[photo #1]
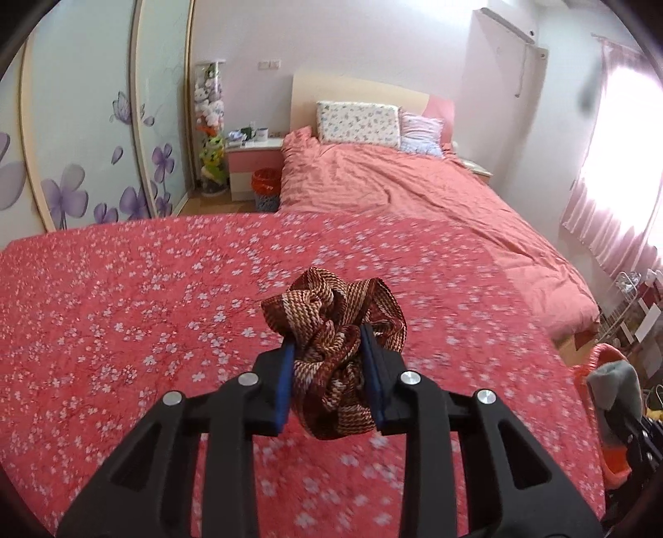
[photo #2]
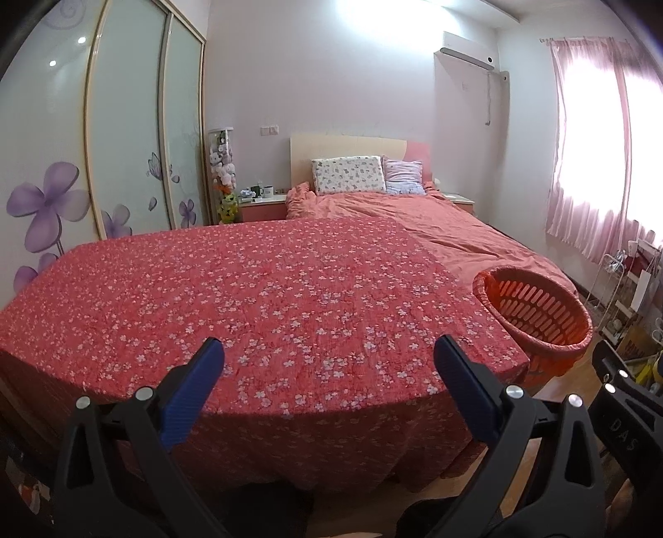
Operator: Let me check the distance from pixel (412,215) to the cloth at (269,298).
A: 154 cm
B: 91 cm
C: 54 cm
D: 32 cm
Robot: A
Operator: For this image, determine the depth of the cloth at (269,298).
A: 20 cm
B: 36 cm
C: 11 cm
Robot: B
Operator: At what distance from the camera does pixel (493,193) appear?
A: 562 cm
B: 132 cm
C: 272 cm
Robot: C
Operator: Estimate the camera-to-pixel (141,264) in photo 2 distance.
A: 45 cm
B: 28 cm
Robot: A
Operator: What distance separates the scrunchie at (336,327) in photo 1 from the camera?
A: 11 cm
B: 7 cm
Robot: A
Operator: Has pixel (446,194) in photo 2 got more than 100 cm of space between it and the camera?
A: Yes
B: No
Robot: A
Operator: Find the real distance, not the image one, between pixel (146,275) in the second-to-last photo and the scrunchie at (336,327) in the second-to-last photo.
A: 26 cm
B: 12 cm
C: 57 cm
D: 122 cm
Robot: A
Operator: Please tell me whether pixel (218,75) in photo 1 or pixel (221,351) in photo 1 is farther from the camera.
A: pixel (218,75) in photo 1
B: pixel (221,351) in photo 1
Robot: A
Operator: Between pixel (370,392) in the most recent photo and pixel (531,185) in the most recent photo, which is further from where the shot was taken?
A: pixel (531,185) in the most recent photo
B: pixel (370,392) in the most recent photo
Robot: A
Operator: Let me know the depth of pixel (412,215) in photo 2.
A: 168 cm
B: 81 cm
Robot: A
